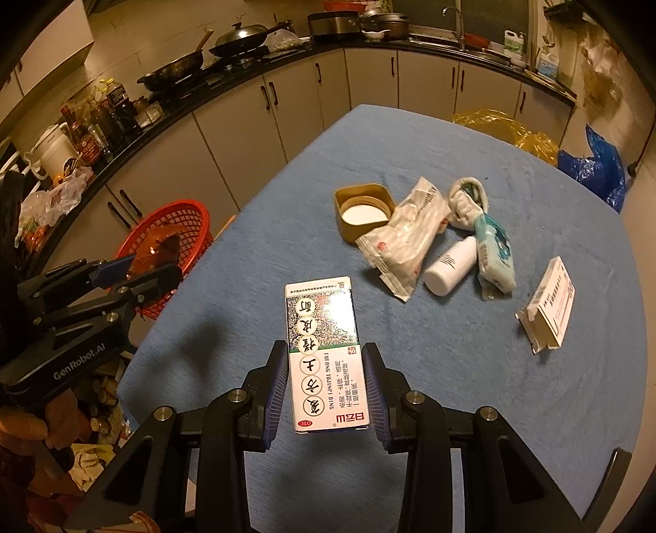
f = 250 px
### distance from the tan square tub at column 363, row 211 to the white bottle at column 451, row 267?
Roughly 12.1 centimeters.

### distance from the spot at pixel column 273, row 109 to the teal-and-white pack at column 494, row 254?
Roughly 117.2 centimeters.

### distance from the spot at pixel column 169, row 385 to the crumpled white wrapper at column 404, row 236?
Roughly 28.4 centimeters.

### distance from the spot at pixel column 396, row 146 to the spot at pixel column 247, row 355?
Roughly 38.5 centimeters.

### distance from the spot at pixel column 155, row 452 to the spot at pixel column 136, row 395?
Roughly 24.9 centimeters.

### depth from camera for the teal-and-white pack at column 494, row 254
I'd estimate 20.1 centimeters.

